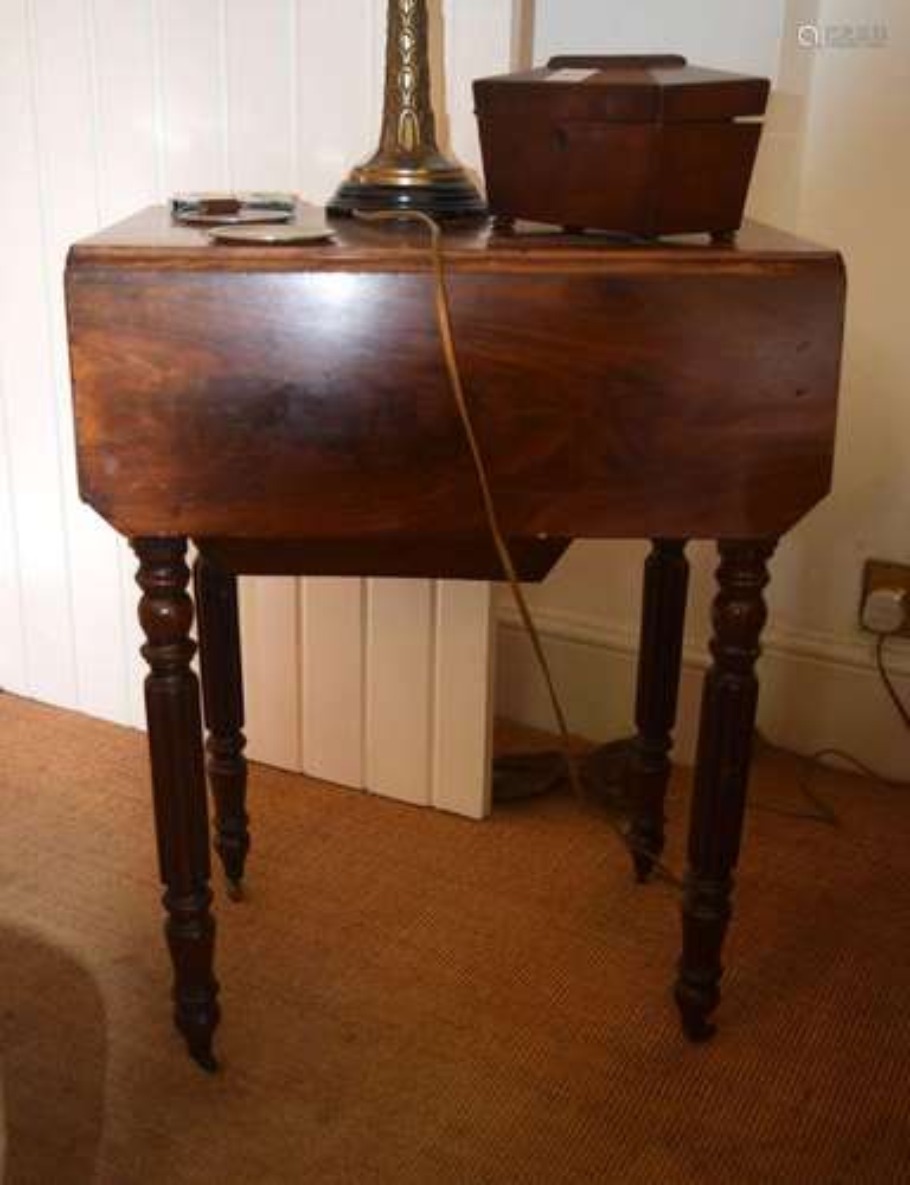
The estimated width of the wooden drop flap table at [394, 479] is 62 cm.
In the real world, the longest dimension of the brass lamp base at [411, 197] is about 14 cm.
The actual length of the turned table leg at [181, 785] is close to 47 cm.
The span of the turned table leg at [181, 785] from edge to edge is 5 cm.
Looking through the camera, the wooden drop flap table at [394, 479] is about 171 cm away.
